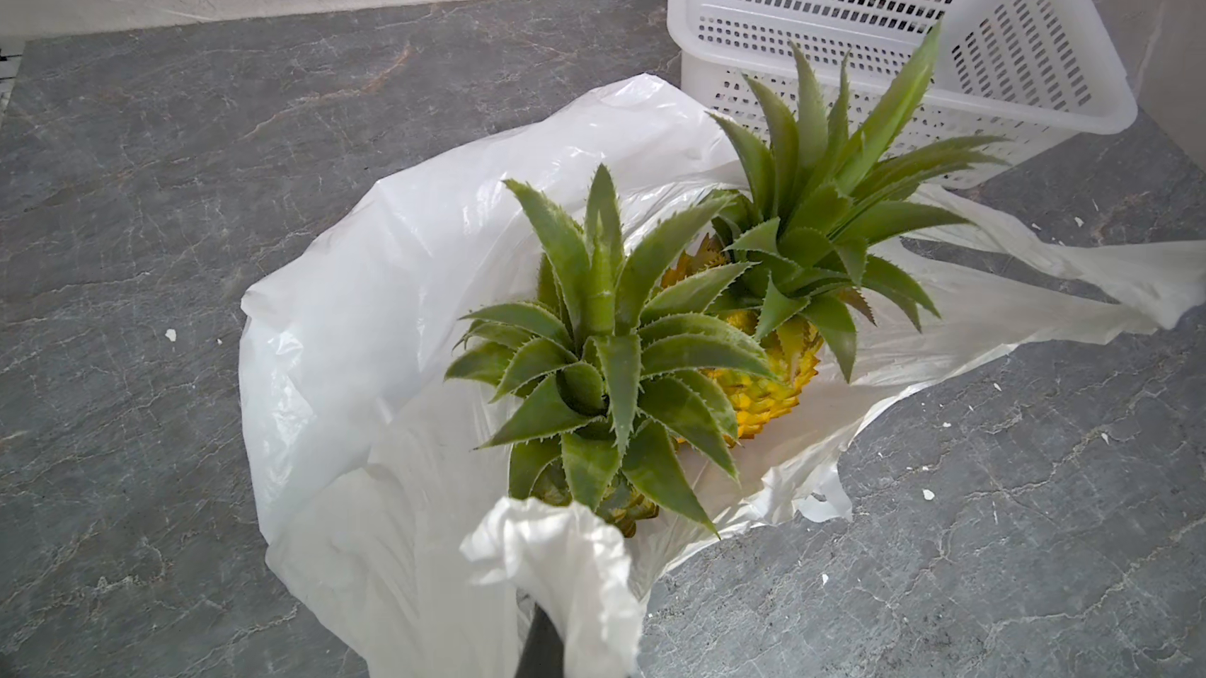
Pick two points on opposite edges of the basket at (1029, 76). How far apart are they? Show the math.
Real size: about 33.8 cm
Opposite edges: (683, 53), (1115, 53)
Size in pixels = 1115 - 683 = 432 px
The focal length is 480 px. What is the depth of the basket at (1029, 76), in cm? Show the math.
Depth = focal length * real size / size in pixels = 480 * 33.8 / 432 = 37.6 cm
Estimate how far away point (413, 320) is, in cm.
31.1
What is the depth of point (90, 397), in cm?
31.4
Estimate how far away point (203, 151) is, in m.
0.402
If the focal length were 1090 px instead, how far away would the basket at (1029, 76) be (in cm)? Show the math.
Depth = focal length * real size / size in pixels = 1090 * 33.8 / 432 = 85.3 cm
